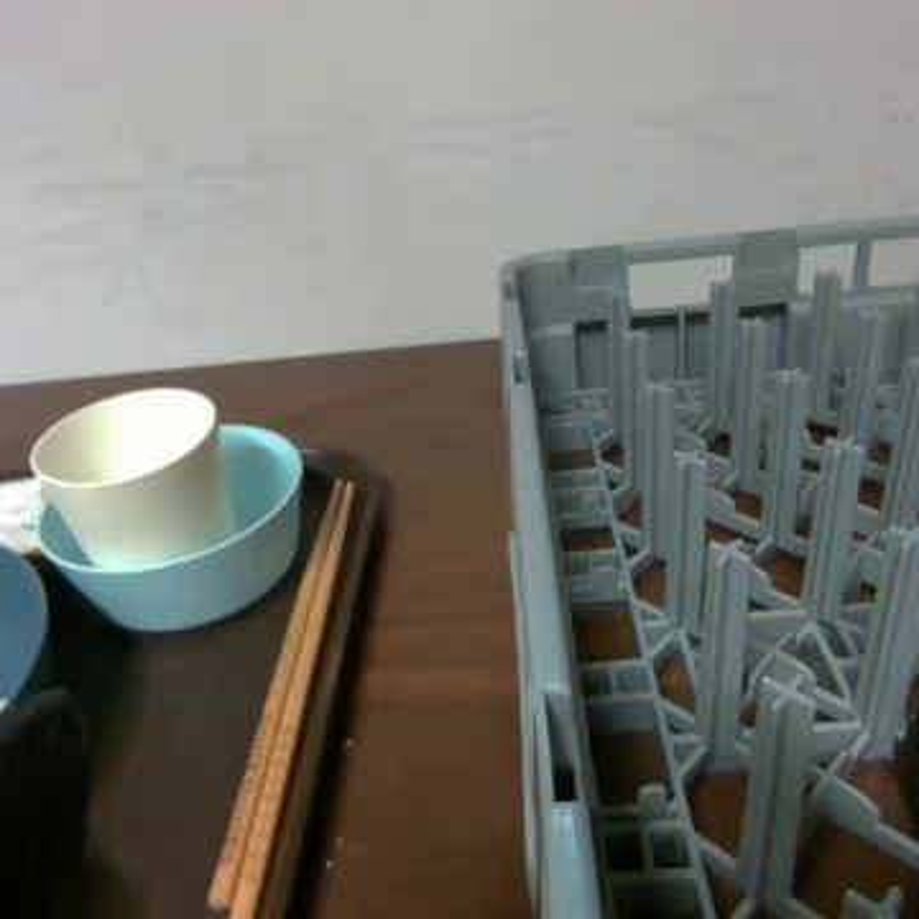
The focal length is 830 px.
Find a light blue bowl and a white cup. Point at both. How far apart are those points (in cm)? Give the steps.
Light blue bowl: at (174, 596), depth ≈ 34.5 cm
White cup: at (159, 425), depth ≈ 36.5 cm
Difference in the image plane ≈ 7.3 cm
Depth difference = 36.5 - 34.5 = 2.0 cm
Distance = sqrt(difference in the image plane^2 + depth difference^2) = sqrt(7.3^2 + 2.0^2) = 7.6 cm
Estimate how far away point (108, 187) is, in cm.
56.5
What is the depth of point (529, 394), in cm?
31.4
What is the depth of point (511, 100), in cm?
54.0
